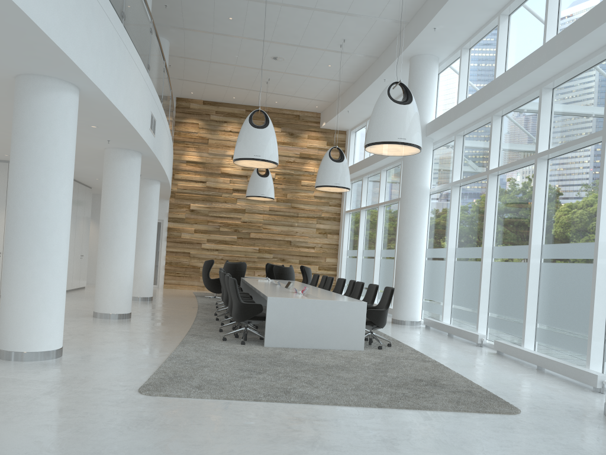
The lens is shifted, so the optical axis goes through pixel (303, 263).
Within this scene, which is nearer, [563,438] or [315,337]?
[563,438]

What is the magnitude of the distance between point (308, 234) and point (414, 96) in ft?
26.3

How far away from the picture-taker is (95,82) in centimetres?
587

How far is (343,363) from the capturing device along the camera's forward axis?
6.75 meters

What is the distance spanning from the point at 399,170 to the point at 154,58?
25.6ft

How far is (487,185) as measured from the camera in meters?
9.70

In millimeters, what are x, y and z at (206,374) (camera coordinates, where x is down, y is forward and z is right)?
(1178, 5586, -1030)

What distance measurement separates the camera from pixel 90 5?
554cm

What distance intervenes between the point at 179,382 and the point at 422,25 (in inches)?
353

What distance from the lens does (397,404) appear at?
4902 mm

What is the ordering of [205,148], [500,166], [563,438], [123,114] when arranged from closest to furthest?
[563,438], [123,114], [500,166], [205,148]

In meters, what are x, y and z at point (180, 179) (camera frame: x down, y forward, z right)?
(-2.95, 18.43, -4.29)

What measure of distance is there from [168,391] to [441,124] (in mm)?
8597

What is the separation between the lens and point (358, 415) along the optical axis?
4530mm

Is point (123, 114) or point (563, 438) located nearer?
point (563, 438)

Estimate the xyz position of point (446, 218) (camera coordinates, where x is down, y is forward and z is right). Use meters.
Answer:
(-1.03, 11.83, 3.23)

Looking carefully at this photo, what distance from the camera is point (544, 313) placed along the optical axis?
7.94 m

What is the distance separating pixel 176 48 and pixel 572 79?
10133 mm

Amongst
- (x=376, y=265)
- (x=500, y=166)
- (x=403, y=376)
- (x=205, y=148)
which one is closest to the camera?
(x=403, y=376)

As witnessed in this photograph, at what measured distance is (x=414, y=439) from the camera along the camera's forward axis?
3.97m

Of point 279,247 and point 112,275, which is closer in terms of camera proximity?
point 112,275

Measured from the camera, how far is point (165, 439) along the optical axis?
361 cm

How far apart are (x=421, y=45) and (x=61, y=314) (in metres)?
9.29
